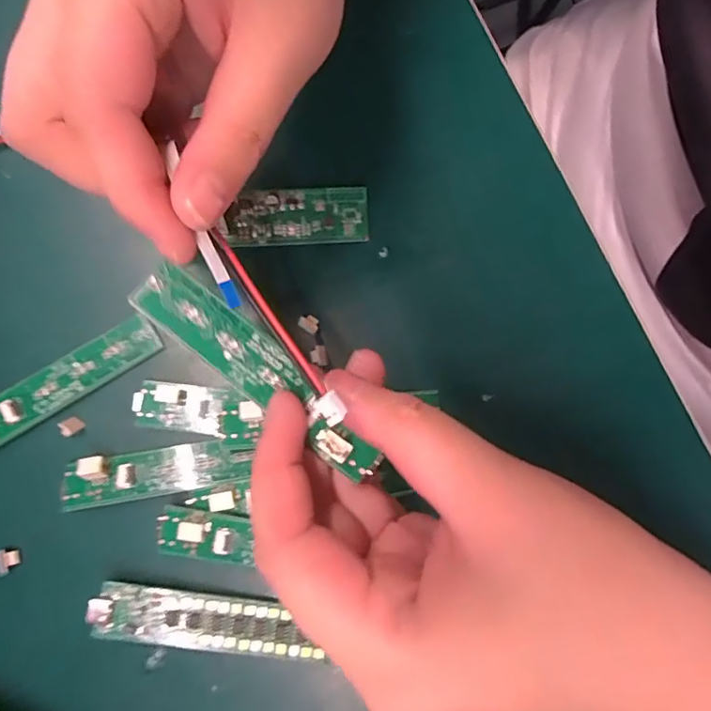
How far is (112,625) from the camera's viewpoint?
197mm

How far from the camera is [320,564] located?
12.6 cm

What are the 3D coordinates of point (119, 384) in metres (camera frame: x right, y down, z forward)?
(-0.093, 0.010, 0.216)

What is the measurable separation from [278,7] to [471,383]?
0.483 feet

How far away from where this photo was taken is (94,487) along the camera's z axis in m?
0.206

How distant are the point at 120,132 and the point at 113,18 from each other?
0.024m

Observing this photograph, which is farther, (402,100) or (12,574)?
(402,100)

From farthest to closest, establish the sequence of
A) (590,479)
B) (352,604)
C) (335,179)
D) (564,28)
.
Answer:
(564,28)
(335,179)
(590,479)
(352,604)

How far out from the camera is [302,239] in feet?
0.707

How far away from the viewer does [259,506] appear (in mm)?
135

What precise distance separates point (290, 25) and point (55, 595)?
207 millimetres

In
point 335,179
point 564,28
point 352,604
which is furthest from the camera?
point 564,28

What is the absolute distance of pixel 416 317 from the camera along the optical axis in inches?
8.67

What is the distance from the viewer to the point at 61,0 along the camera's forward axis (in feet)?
0.381

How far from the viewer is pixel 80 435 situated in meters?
0.213

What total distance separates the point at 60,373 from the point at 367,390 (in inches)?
5.33

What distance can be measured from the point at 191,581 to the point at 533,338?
0.530ft

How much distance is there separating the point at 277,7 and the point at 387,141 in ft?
0.370

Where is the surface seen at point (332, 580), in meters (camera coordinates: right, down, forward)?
(-0.005, 0.049, 0.124)

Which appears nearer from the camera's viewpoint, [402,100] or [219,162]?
[219,162]

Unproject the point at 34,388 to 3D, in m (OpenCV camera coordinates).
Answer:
(-0.125, 0.012, 0.212)

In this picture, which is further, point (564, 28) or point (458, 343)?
point (564, 28)

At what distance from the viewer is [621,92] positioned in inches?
11.69
